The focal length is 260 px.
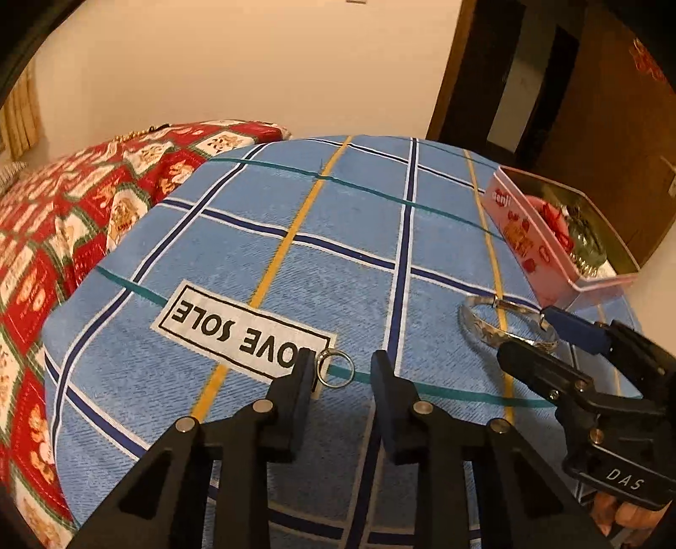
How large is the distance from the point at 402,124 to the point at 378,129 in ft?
0.403

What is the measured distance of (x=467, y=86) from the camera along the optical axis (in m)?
1.816

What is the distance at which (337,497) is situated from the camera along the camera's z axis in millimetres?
83

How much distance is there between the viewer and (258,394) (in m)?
0.108

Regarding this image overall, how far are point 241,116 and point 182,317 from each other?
1.360 metres

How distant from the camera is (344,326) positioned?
13.9cm

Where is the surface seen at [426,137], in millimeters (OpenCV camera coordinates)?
(429, -768, 1082)

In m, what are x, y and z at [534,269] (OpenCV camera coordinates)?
(0.163, -0.018, 0.174)

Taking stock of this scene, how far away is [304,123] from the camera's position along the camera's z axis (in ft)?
3.546

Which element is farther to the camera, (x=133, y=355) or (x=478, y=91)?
(x=478, y=91)

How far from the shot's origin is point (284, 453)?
0.063 metres

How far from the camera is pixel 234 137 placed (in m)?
0.309

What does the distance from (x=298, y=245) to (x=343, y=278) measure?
1.50 inches

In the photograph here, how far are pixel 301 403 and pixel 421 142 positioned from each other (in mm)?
345

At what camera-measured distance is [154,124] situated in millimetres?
1000

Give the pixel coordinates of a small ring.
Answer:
[336,368]

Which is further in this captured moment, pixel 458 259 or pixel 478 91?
pixel 478 91

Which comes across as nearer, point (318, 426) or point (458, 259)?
point (318, 426)
